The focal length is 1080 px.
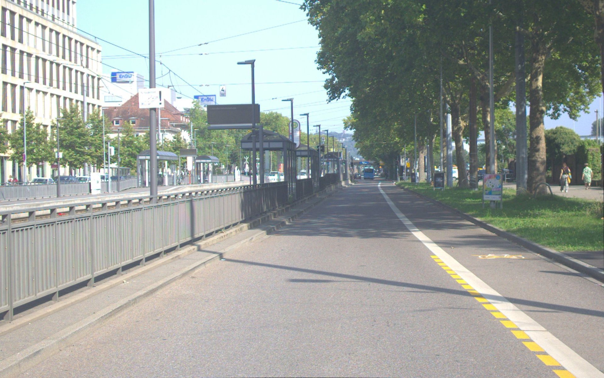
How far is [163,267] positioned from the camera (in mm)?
15746

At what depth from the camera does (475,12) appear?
37.3 metres

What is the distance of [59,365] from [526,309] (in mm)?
6200

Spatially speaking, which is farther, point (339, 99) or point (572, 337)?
point (339, 99)

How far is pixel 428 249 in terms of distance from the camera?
22274 millimetres

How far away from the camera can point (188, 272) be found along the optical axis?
15.9 metres

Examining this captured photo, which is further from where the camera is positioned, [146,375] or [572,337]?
[572,337]

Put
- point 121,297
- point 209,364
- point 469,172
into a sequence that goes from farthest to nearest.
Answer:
point 469,172
point 121,297
point 209,364

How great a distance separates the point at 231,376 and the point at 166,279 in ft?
21.5

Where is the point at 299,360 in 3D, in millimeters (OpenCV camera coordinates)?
(-5, 1463, 9047)

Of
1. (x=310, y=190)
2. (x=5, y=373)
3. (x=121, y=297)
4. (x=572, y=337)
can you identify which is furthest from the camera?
(x=310, y=190)

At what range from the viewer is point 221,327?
10992 mm

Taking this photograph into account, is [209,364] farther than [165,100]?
No

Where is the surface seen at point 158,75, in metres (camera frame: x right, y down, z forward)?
(-2.23, -1.71, 16.96)

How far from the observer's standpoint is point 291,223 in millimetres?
32917

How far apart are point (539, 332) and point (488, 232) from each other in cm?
1700

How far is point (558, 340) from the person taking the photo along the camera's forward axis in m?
10.4

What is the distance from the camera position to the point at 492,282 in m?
15.9

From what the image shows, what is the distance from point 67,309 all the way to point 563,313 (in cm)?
566

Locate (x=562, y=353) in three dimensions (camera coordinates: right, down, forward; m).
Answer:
(2.36, 1.50, 9.70)

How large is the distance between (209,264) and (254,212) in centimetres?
1053

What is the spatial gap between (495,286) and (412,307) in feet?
9.58

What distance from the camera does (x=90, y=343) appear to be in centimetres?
951
